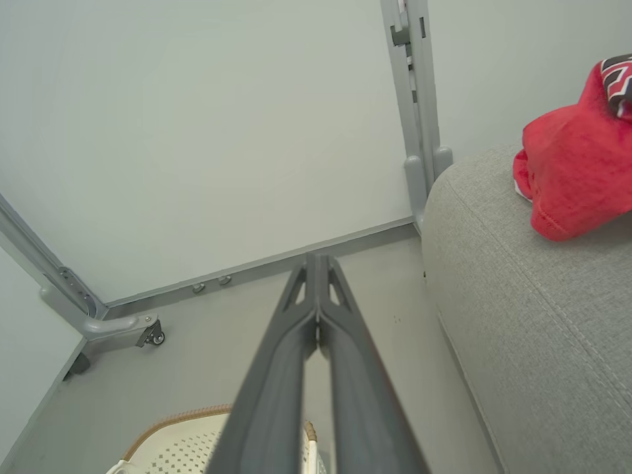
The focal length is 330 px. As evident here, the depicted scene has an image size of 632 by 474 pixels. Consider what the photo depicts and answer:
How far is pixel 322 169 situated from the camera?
0.712 m

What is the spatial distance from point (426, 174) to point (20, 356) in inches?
37.31

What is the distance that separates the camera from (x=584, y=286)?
0.755 feet

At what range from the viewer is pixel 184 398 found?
2.129ft

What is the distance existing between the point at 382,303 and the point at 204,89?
1.836 ft

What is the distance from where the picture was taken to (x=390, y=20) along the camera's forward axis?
1.871 feet

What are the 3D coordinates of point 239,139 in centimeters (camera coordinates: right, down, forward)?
(-15.9, -20.2, 66.6)

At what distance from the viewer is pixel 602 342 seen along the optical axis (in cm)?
20.3

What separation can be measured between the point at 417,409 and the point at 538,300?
13.04 inches

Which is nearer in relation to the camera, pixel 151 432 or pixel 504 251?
pixel 504 251

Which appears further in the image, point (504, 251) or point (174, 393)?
point (174, 393)

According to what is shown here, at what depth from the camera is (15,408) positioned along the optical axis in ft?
1.941

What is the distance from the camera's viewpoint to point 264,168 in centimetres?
70.3

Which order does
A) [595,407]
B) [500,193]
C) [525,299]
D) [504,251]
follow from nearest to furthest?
1. [595,407]
2. [525,299]
3. [504,251]
4. [500,193]

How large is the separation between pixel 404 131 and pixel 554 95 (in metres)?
0.302

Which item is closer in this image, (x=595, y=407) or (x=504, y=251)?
(x=595, y=407)

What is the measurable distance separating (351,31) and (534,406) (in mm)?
606

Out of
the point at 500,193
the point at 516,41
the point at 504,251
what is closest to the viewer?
the point at 504,251

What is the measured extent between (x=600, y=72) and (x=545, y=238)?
13.7 centimetres

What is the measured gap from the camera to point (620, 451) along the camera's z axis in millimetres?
174

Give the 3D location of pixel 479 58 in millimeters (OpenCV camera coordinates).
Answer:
(307, -334, 604)

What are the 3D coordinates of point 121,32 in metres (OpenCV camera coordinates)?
(-0.347, -0.366, 0.550)

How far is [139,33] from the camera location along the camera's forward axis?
1.813 feet
